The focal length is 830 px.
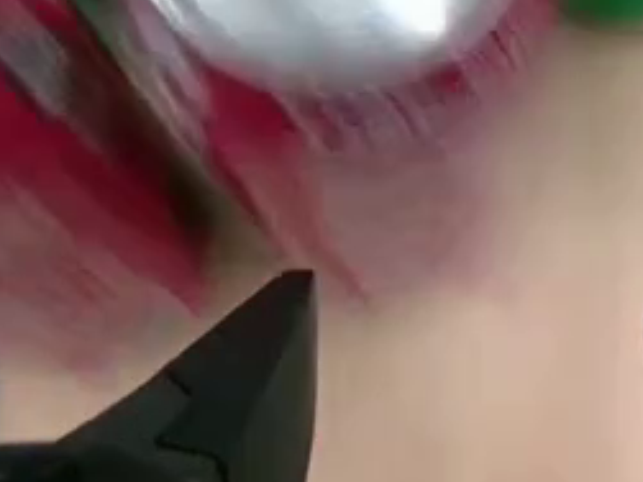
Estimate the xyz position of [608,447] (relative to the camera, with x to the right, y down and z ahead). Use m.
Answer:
(0.069, 0.050, 0.198)

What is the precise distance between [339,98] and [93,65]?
50 millimetres

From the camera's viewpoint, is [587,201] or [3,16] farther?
[587,201]

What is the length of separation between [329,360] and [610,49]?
0.117m

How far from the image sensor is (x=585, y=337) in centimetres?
20.6

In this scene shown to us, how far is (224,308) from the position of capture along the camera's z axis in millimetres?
215

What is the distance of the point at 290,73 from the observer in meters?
0.099

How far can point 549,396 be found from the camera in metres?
0.203

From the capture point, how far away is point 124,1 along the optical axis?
0.109 m

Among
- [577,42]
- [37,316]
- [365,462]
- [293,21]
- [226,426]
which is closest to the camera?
[226,426]

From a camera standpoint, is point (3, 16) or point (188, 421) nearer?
point (188, 421)

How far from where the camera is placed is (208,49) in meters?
0.100

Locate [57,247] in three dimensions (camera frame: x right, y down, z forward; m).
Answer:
(-0.045, 0.001, 0.151)

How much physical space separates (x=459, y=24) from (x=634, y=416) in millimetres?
135

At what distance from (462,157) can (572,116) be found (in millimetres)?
105

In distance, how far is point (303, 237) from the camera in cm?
15.1

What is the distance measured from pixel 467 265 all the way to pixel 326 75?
12.5cm

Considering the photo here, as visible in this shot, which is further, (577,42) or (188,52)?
(577,42)

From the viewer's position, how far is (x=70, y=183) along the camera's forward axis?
0.457ft

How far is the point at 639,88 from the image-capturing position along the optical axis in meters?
0.222

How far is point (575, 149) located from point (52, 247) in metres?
0.137

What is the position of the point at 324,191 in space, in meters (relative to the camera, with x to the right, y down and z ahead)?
(0.001, -0.008, 0.125)

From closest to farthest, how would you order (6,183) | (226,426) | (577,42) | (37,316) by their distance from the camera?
(226,426) < (6,183) < (37,316) < (577,42)
